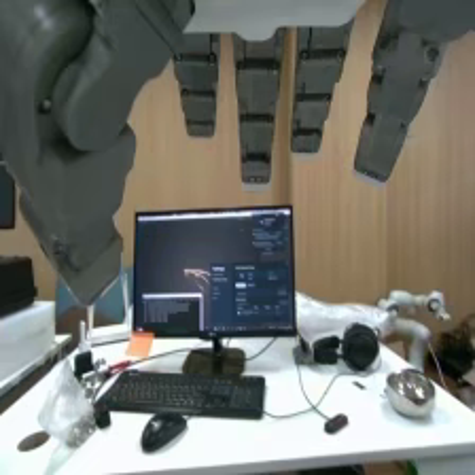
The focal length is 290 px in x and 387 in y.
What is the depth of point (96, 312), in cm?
229.9
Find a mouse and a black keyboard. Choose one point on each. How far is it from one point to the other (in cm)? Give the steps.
Mouse: at (164, 431), depth ≈ 64.5 cm
Black keyboard: at (185, 393), depth ≈ 80.7 cm
Offset in the image plane ≈ 1.7 cm
Depth offset = 80.7 - 64.5 = 16.2 cm
Straight-line distance = sqrt(offset in the image plane^2 + depth offset^2) = sqrt(1.7^2 + 16.2^2) = 16.3 cm
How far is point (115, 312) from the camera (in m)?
2.294
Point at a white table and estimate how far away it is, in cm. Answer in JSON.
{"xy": [308, 446], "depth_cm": 62.9}
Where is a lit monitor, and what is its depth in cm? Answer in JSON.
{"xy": [217, 266], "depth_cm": 99.0}
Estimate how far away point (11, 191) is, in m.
0.923
